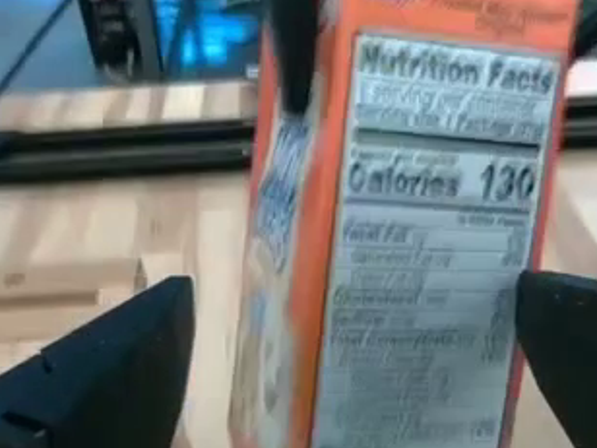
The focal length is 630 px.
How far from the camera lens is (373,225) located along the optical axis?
0.114 metres

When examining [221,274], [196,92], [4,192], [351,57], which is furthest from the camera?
[196,92]

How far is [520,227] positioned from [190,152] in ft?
1.698

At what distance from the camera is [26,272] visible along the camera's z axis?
279mm

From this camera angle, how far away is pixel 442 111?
113 mm

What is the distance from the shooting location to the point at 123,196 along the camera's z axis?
590 millimetres

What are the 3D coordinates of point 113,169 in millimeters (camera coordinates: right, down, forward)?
(-180, -53, 604)

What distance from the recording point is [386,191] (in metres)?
0.113

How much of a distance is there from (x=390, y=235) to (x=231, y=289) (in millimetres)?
394

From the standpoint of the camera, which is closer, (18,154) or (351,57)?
(351,57)

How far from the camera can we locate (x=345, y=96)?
11.0 cm

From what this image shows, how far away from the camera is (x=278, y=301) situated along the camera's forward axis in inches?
5.03

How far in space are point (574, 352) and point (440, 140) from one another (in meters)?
0.044

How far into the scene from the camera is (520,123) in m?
0.115

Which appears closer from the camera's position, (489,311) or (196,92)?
(489,311)

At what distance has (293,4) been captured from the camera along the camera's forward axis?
0.125 meters

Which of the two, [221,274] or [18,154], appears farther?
[18,154]

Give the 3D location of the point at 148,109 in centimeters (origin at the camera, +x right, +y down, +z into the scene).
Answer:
(-16.5, -12.6, 68.2)

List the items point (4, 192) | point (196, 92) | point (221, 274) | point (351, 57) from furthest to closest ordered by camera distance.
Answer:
point (196, 92)
point (4, 192)
point (221, 274)
point (351, 57)

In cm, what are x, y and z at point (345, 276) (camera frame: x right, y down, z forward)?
(0.9, 0.9, 11.5)

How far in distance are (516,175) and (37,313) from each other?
21.3 cm

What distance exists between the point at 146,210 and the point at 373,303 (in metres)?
0.484

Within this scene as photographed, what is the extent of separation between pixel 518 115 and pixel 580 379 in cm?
5.0
